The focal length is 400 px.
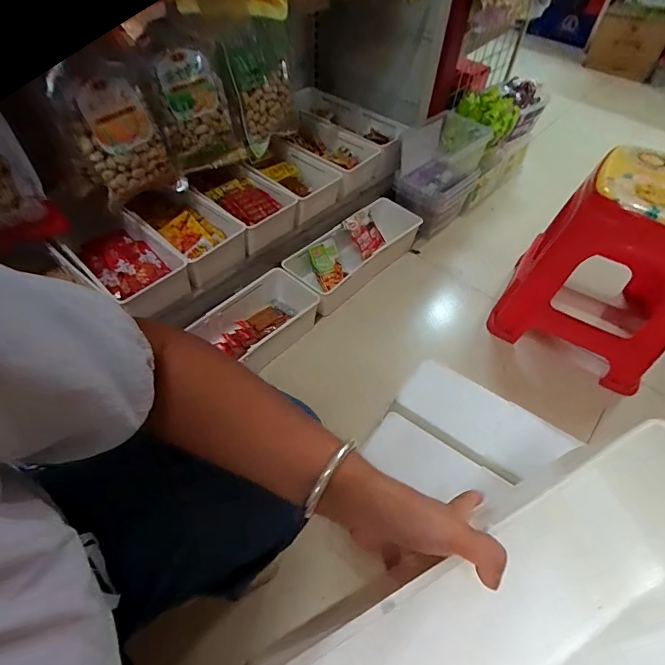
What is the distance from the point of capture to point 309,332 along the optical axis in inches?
36.11

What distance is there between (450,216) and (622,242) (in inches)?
19.43

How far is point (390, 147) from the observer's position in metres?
1.007

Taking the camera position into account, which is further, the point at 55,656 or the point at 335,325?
the point at 335,325

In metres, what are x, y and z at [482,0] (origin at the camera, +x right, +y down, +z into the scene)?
(0.350, -0.774, 0.931)

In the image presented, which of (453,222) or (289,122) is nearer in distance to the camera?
(289,122)

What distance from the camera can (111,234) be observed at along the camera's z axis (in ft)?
2.538

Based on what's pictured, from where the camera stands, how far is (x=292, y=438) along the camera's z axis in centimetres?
30.0

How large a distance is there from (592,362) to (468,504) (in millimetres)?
679

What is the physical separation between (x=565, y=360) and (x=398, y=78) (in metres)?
0.916

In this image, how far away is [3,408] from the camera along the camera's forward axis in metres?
0.180

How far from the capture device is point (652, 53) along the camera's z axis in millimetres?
1842

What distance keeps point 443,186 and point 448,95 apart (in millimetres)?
264

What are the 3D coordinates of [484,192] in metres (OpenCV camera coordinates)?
(0.478, -0.439, 1.254)

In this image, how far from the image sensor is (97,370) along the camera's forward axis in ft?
0.752

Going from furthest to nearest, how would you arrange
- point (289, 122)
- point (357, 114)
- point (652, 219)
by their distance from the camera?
point (357, 114) > point (289, 122) > point (652, 219)

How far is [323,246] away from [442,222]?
14.71 inches

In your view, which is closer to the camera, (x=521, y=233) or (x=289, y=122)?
(x=289, y=122)

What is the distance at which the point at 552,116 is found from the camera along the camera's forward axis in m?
1.666

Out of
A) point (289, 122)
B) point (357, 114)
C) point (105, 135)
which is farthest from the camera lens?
point (357, 114)

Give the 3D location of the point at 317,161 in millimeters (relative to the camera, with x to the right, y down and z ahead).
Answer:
(-34, -399, 935)

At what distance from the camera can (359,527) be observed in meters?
0.278

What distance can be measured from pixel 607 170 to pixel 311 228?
0.595 meters
